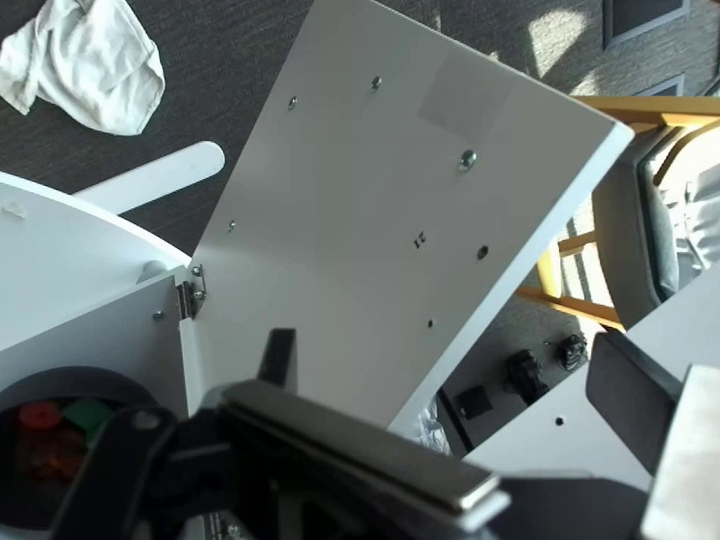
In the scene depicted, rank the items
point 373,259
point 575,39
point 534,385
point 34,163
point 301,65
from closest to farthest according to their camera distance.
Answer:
point 373,259
point 301,65
point 34,163
point 575,39
point 534,385

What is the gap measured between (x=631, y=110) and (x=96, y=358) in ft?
3.489

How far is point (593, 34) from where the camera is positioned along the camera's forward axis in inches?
56.75

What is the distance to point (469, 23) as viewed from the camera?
131.2 cm

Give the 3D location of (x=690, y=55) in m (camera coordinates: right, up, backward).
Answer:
(0.923, 0.600, -1.576)

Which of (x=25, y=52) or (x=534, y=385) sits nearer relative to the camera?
(x=25, y=52)

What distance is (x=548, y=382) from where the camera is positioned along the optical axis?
2.178 m

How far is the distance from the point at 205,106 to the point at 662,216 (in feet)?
3.084

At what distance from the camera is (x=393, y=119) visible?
278 millimetres

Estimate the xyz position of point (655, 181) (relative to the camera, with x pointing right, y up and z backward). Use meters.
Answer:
(0.517, 0.156, -0.985)

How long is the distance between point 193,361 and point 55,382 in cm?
15.9

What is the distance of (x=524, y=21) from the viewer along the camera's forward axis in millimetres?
1357

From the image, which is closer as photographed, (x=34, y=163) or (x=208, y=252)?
(x=208, y=252)

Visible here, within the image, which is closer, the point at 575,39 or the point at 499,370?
the point at 575,39

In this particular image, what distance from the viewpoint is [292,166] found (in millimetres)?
351

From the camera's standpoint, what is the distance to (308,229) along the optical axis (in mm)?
316

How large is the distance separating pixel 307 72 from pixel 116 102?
0.916m

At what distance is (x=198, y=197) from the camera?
1.314 m

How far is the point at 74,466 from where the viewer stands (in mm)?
492

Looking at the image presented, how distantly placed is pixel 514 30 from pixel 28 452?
133.7 cm

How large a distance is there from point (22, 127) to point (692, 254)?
63.31 inches

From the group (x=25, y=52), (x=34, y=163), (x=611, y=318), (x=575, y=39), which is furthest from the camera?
(x=611, y=318)

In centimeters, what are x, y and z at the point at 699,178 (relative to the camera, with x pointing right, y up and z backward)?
(78.5, 21.3, -130.3)
